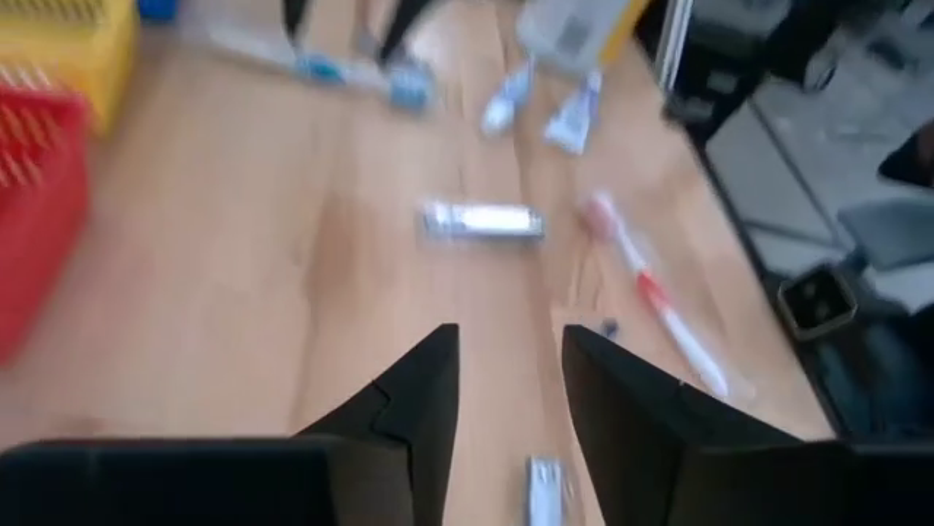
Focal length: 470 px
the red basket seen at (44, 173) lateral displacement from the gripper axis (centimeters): left 17.1
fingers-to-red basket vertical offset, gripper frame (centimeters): up 2.9
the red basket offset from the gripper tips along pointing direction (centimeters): 8.1
